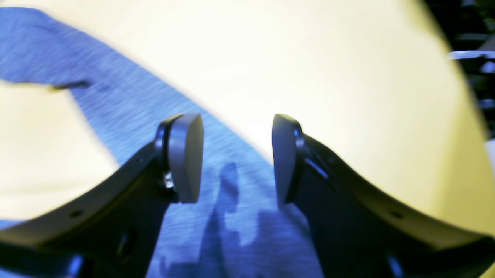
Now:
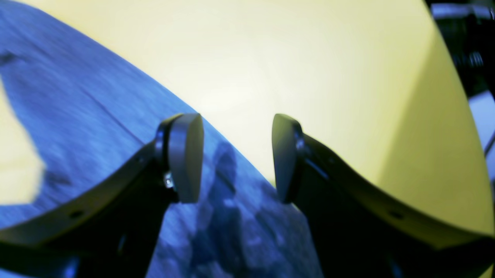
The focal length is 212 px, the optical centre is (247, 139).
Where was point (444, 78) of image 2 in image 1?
[475, 134]
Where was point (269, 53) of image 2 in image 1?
[321, 102]
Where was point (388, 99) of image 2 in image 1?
[426, 149]
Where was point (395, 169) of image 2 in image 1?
[436, 213]
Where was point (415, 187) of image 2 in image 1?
hidden
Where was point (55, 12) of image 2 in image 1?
[141, 57]
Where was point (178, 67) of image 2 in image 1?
[242, 109]
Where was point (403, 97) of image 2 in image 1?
[439, 148]
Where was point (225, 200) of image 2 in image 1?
[281, 232]
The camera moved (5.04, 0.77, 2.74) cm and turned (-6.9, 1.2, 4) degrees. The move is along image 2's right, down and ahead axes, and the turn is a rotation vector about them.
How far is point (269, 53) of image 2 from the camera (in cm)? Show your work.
In image 1: (321, 102)
Lens distortion: small
With the camera's turn undone = (321, 102) rotated by (6.9, -1.2, -4) degrees = (314, 70)
Parallax in x = 314 - 269 = 45 px
Pixels from centre = 314 - 247 = 67 px
Depth = (focal length * move right - pixels from centre * move ahead) / parallax = (212 * 5.04 - 67 * 2.74) / 45 = (1068.48 - 183.58) / 45 = 884.9 / 45 = 19.7 cm
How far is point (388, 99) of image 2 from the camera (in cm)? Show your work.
In image 1: (426, 149)
Lens distortion: small
With the camera's turn undone = (426, 149) rotated by (6.9, -1.2, -4) degrees = (419, 111)
Parallax in x = 419 - 388 = 31 px
Pixels from centre = 419 - 247 = 172 px
Depth = (focal length * move right - pixels from centre * move ahead) / parallax = (212 * 5.04 - 172 * 2.74) / 31 = (1068.48 - 471.28) / 31 = 597.2 / 31 = 19.3 cm
